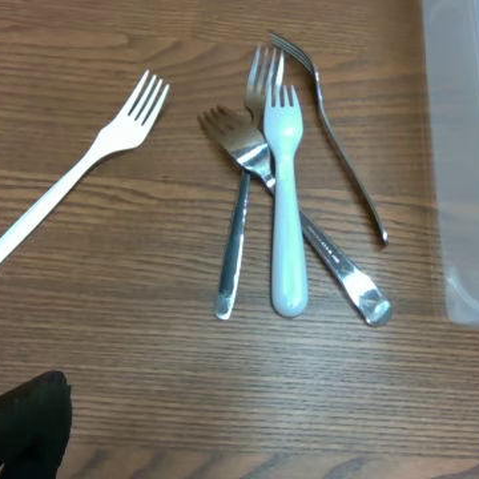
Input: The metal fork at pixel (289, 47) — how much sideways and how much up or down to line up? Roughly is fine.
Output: right: 5 millimetres / up: 60 millimetres
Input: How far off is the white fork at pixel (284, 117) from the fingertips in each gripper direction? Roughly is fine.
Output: right: 1 millimetre / up: 19 millimetres / forward: 222 millimetres
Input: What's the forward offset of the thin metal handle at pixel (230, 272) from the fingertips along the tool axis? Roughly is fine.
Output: 161 millimetres
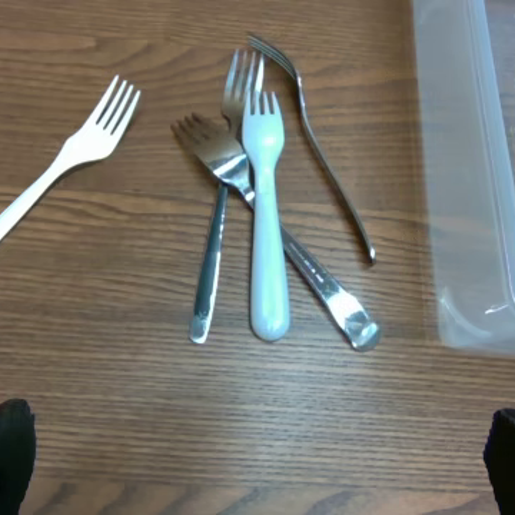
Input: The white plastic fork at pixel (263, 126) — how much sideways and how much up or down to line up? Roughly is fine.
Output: right: 1 millimetre / up: 19 millimetres
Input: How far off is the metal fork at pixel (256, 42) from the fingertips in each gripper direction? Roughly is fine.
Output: left: 4 millimetres / up: 65 millimetres / forward: 300 millimetres
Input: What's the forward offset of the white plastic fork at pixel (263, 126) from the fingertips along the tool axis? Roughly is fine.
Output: 221 millimetres
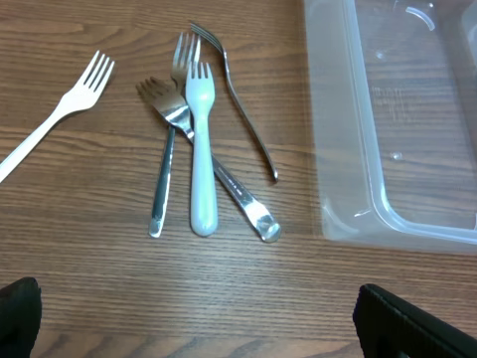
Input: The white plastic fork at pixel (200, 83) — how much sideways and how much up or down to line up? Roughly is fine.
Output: right: 1 millimetre / up: 23 millimetres
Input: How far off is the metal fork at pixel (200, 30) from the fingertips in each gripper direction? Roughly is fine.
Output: right: 1 millimetre / up: 64 millimetres / forward: 296 millimetres
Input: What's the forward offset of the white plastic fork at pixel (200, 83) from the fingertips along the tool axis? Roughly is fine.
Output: 223 millimetres
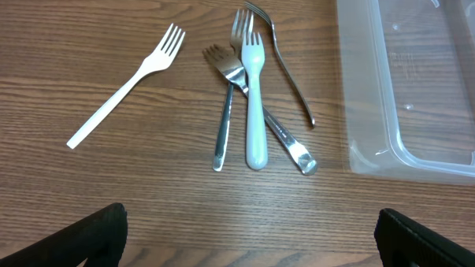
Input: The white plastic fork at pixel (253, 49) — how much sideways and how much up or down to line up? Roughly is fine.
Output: right: 1 millimetre / up: 23 millimetres
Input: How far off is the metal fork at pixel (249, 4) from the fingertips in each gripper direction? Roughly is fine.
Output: left: 4 millimetres / up: 68 millimetres / forward: 300 millimetres
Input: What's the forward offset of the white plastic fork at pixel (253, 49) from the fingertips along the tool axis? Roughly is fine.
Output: 223 millimetres
